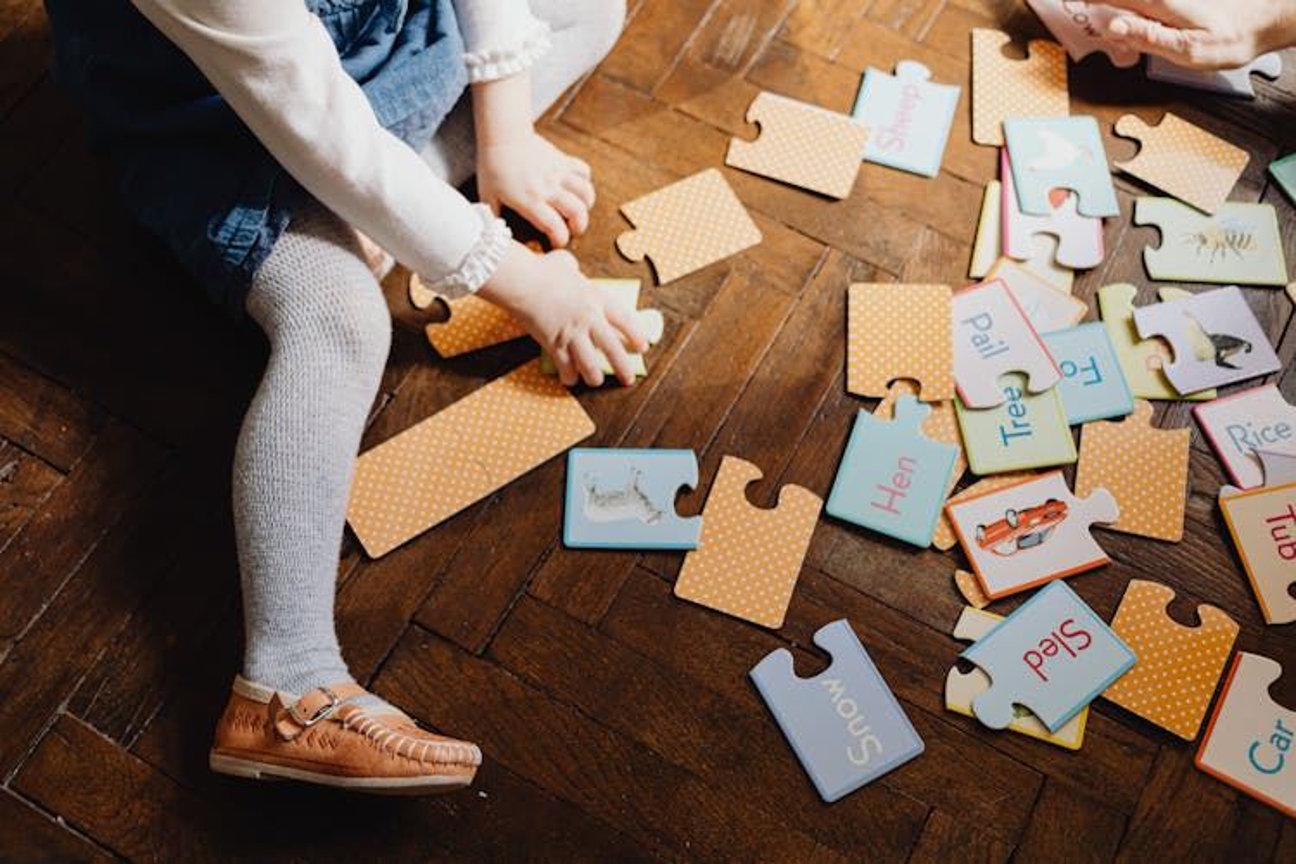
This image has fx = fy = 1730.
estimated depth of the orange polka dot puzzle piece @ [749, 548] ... 100 cm
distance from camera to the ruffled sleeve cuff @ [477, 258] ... 97 cm
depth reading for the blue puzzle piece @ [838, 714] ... 97 cm
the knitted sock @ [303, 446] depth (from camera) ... 94 cm
